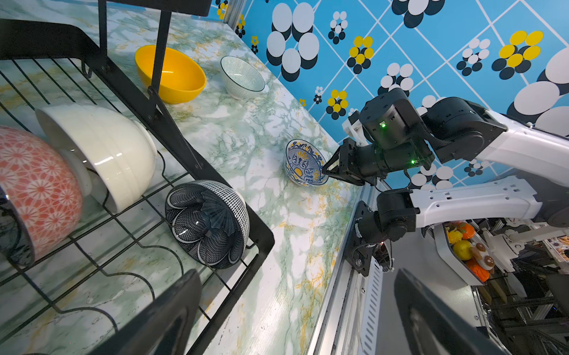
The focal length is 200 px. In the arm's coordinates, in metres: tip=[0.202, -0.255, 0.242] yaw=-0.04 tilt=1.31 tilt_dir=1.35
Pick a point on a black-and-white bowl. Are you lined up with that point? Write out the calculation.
Black-and-white bowl: at (206, 224)
Where the gripper would land if lowered straight down: (183, 337)
Offset right in the image: about -0.019 m, ignoring height (the point only appears right of the landing spot because of the viewpoint)
Offset up in the image: about 0.118 m
Image right, in the arm's axes = (cos(yaw), sin(yaw)) = (cos(-0.04), sin(-0.04)) = (0.999, -0.040)
Image up, in the arm's axes = (-sin(yaw), cos(yaw)) = (0.040, 0.999)
Move = offset right * image right + offset up * image up = -0.019 * (0.999, -0.040) + 0.118 * (0.040, 0.999) = (-0.014, 0.119) m
Goal = tip + move = (0.202, -0.255) + (-0.014, 0.119) = (0.188, -0.136) m
Distance to move = sqrt((-0.014)^2 + 0.119^2) = 0.120 m
Lined up (within 0.02 m)? 0.120 >= 0.02, so no
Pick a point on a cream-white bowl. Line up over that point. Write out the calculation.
Cream-white bowl: at (101, 154)
Where the gripper would land if lowered straight down: (183, 337)
Offset right in the image: about -0.135 m
Offset up in the image: about 0.101 m
Image right, in the arm's axes = (cos(yaw), sin(yaw)) = (cos(-0.04), sin(-0.04)) = (0.999, -0.040)
Image up, in the arm's axes = (-sin(yaw), cos(yaw)) = (0.040, 0.999)
Move = offset right * image right + offset up * image up = -0.135 * (0.999, -0.040) + 0.101 * (0.040, 0.999) = (-0.131, 0.106) m
Goal = tip + move = (0.202, -0.255) + (-0.131, 0.106) = (0.071, -0.149) m
Distance to move = sqrt((-0.131)^2 + 0.106^2) = 0.169 m
Lined up already (within 0.02 m)? 0.169 >= 0.02, so no
